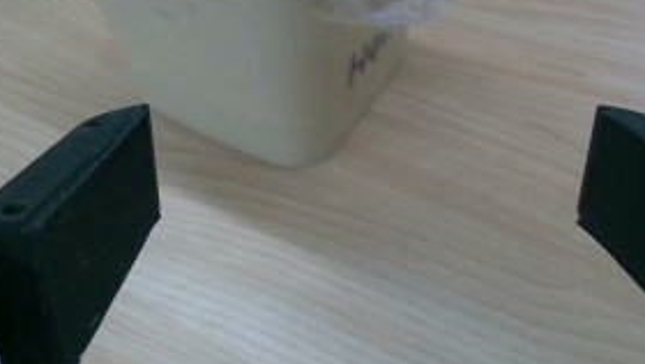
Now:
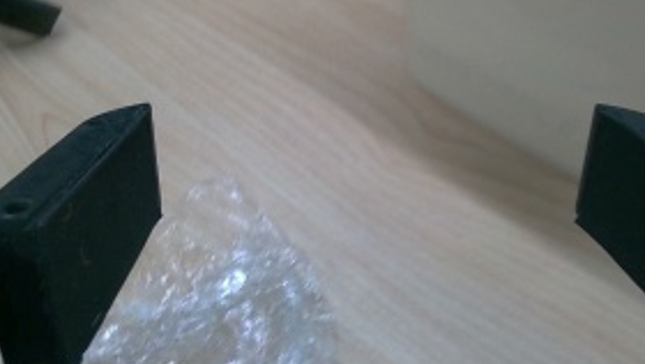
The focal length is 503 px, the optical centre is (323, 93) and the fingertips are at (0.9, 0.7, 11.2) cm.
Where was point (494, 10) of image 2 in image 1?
[158, 37]
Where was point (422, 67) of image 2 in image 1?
[145, 91]
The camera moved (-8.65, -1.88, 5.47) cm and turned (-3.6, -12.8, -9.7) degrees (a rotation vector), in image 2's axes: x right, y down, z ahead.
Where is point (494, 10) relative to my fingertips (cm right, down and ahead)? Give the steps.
In image 1: (158, 37)
Lens distortion: small
With the camera's turn undone = (158, 37) rotated by (3.6, 12.8, 9.7) degrees = (288, -9)
Parallax in x = 288 − 494 = -206 px
Pixels from centre = 288 − 323 = -35 px
Depth = (focal length × move right − pixels from centre × move ahead) / parallax = (503 × (-8.65) − (-35) × 5.47) / (-206) = (-4350.95 − (-191.45)) / (-206) = -4159.5 / (-206) = 20.2 cm
Right of the camera = (x − centre x) × depth / focal length = (494 − 323) × 20.2 / 503 = 6.9 cm
Down from the camera = (y − centre y) × depth / focal length = (10 − 93) × 20.2 / 503 = -3.3 cm
From the fingertips = (right, down, depth) − fingertips = (6.9, -3.3, 20.2) − (0.9, 0.7, 11.2) = (6.0, -4.0, 9.0) cm
Between the fingers? no
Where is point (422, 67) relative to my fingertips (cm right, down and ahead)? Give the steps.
In image 1: (145, 91)
Lens distortion: small
With the camera's turn undone = (145, 91) rotated by (3.6, 12.8, 9.7) degrees = (268, 41)
Parallax in x = 268 − 422 = -154 px
Pixels from centre = 268 − 323 = -55 px
Depth = (focal length × move right − pixels from centre × move ahead) / parallax = (503 × (-8.65) − (-55) × 5.47) / (-154) = (-4350.95 − (-300.85)) / (-154) = -4050.1 / (-154) = 26.3 cm
Right of the camera = (x − centre x) × depth / focal length = (422 − 323) × 26.3 / 503 = 5.2 cm
Down from the camera = (y − centre y) × depth / focal length = (67 − 93) × 26.3 / 503 = -1.4 cm
From the fingertips = (right, down, depth) − fingertips = (5.2, -1.4, 26.3) − (0.9, 0.7, 11.2) = (4.3, -2.1, 15.1) cm
Between the fingers? no
